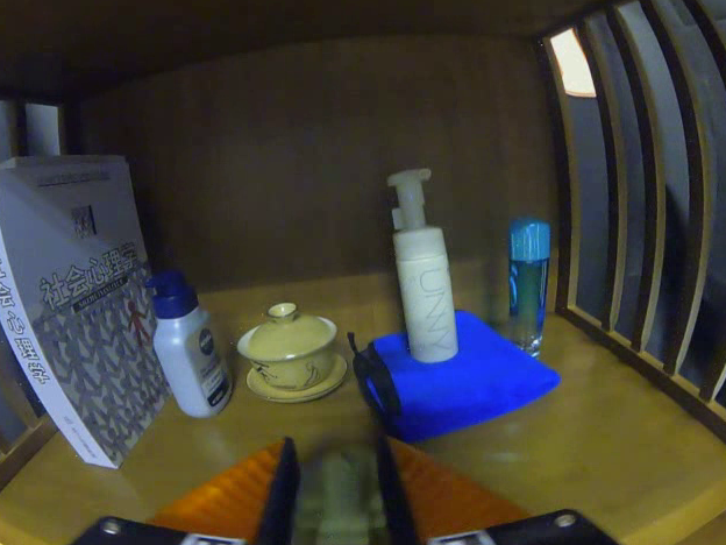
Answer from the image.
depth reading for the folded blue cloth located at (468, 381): 26 cm.
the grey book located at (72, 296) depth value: 20 cm.
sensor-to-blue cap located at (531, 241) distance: 28 cm.
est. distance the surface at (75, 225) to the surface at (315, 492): 25 cm.
